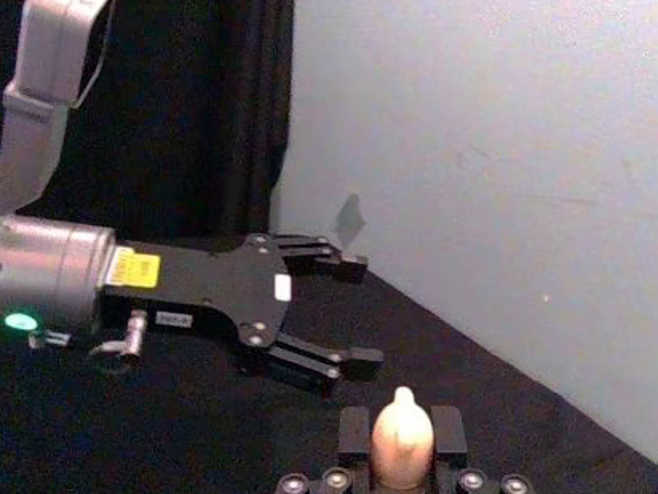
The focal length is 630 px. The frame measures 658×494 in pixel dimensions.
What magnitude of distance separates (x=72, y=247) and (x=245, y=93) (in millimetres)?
656

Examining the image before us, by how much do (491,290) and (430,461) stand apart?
19.04 inches

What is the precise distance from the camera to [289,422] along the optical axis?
18.35 inches

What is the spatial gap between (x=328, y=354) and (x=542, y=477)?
0.207 meters

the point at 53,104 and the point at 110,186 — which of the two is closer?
the point at 53,104

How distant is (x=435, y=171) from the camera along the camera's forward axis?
67.5 centimetres

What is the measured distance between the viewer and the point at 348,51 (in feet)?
2.651

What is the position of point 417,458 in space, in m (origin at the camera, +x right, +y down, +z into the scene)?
(0.021, 0.049, 0.146)

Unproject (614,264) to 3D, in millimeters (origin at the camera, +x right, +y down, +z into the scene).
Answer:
(228, 14, 488)

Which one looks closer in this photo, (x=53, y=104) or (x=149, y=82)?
(x=53, y=104)

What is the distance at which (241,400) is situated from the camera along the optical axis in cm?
48.7

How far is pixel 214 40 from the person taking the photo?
95.6 cm

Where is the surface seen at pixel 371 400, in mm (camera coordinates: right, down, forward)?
(34, 122, 505)

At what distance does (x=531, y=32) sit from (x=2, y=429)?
515 millimetres

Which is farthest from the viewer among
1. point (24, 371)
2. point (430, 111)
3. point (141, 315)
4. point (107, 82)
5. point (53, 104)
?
point (107, 82)

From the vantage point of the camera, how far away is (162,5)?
0.911 m

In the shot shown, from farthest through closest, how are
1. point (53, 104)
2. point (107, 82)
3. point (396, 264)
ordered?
point (107, 82) > point (396, 264) > point (53, 104)

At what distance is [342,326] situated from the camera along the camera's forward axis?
63.1cm

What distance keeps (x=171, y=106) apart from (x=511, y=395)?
67.4 centimetres

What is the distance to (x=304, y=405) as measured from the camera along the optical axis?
48.9 centimetres

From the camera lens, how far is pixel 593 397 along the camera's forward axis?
51.3cm

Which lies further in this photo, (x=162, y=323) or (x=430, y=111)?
(x=430, y=111)

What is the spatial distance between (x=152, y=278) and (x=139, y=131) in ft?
2.204
